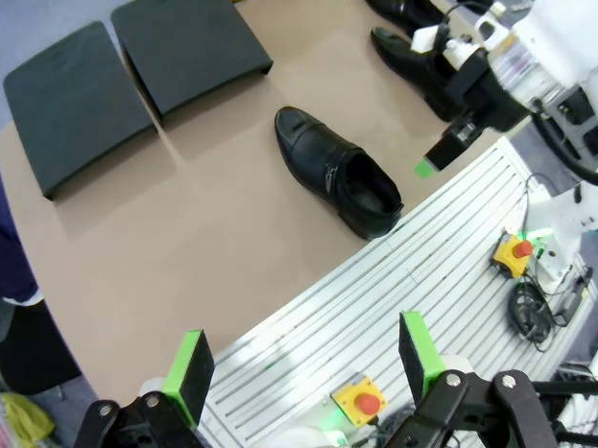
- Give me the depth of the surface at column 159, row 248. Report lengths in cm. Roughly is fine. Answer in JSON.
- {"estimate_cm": 50}
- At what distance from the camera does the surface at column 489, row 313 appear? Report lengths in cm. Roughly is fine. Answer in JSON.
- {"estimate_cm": 72}
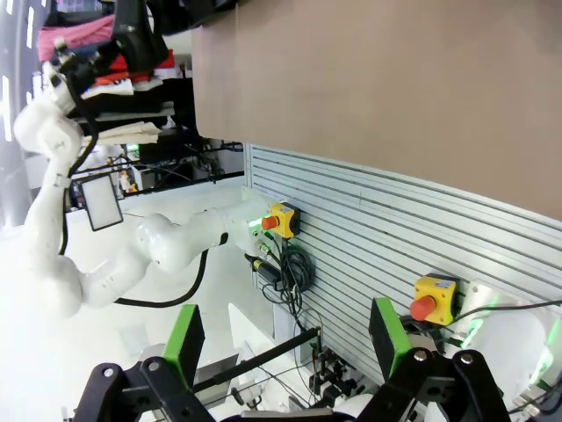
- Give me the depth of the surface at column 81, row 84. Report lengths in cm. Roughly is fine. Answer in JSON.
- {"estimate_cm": 56}
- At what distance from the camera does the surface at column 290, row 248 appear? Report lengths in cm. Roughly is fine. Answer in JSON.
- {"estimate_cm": 96}
